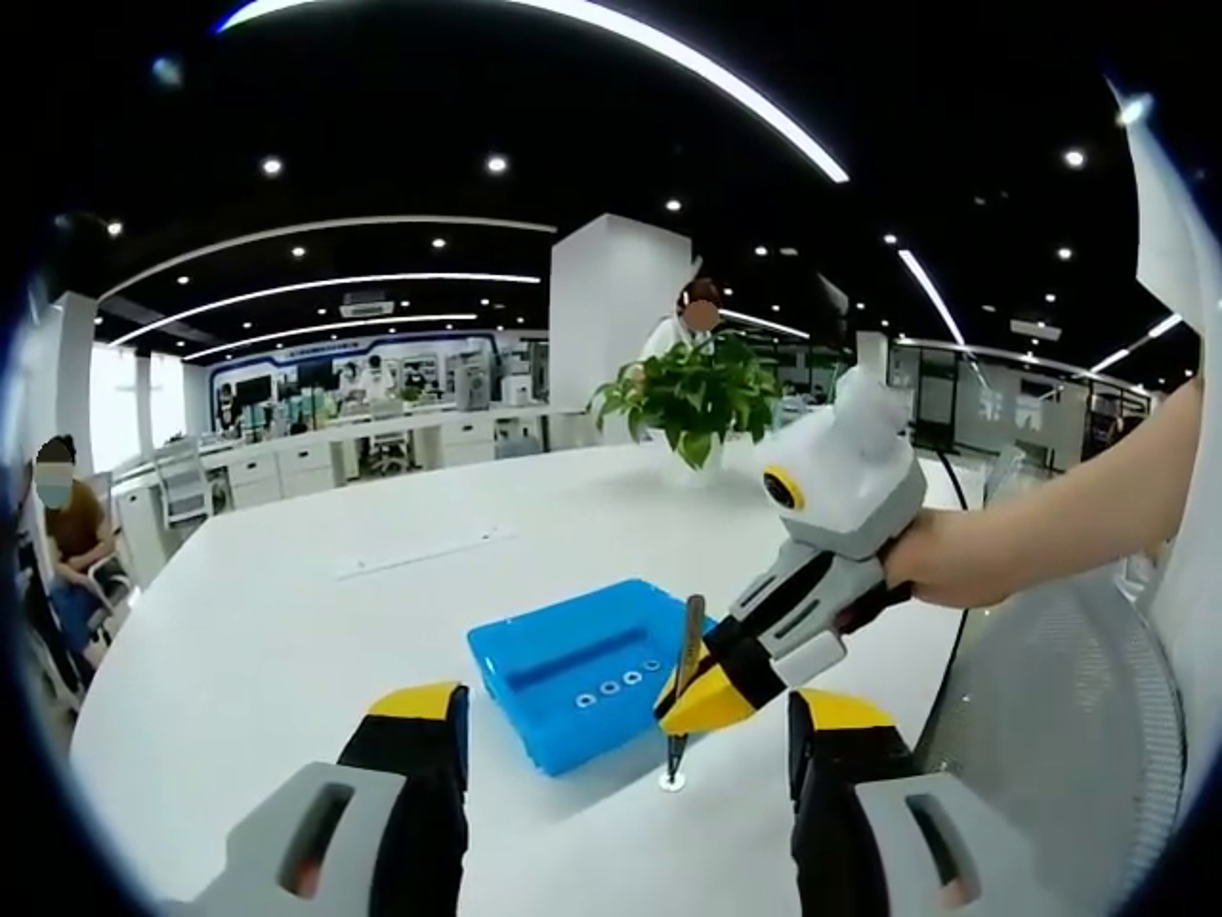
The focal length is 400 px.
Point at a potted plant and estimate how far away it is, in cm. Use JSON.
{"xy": [707, 392], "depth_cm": 73.3}
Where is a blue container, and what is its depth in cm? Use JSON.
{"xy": [575, 669], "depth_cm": 30.8}
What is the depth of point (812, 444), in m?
0.166
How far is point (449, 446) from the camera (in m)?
2.627
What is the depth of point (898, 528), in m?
0.155
